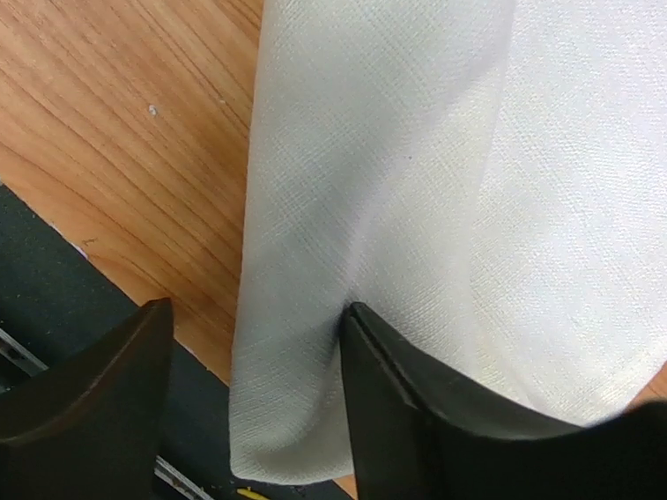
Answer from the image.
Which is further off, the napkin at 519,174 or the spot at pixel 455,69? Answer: The napkin at 519,174.
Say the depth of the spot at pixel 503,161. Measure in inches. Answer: Approx. 6.4 inches.
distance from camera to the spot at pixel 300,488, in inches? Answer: Approx. 7.6 inches.
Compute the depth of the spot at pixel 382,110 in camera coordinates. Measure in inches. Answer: Approx. 5.2 inches.
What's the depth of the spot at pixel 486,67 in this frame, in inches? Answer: Approx. 5.6 inches.
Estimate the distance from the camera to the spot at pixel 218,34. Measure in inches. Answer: Approx. 5.2 inches.
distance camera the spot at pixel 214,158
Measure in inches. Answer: Approx. 5.5 inches.
